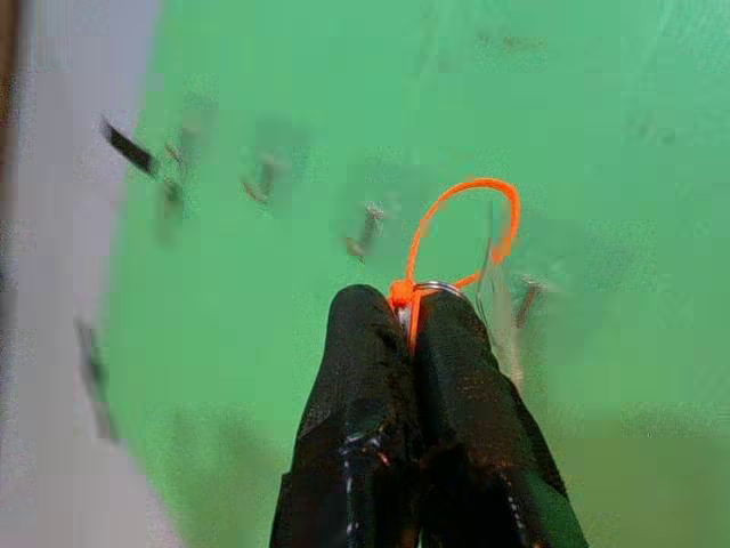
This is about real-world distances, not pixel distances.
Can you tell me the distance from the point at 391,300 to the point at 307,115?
179mm

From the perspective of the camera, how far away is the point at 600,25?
160 millimetres

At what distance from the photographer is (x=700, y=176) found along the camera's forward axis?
5.65 inches

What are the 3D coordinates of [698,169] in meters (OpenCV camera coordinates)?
(0.104, -0.031, 0.144)

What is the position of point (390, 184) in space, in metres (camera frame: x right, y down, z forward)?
(0.011, -0.039, 0.215)

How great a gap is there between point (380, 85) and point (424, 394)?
0.598 ft

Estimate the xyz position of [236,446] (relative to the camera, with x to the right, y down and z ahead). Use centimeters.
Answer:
(-8.4, 11.4, 29.4)

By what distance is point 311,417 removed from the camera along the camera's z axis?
6.4 centimetres

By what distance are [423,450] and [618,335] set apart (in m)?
0.124

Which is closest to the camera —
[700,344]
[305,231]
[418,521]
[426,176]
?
[418,521]

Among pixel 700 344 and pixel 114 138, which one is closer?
pixel 700 344

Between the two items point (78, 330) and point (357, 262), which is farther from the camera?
point (78, 330)

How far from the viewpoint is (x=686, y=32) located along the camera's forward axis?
0.475 feet

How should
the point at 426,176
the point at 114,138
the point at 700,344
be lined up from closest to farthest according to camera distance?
the point at 700,344
the point at 426,176
the point at 114,138

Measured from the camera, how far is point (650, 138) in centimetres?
15.2

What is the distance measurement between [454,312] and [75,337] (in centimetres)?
48.3

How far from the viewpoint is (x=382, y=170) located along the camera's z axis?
218 millimetres

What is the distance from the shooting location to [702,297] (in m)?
0.144

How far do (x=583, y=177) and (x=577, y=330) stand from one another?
0.055 metres

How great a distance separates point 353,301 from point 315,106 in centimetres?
18.5

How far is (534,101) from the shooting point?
0.572ft

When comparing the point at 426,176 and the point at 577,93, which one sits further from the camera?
the point at 426,176

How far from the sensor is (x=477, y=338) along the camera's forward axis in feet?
0.256
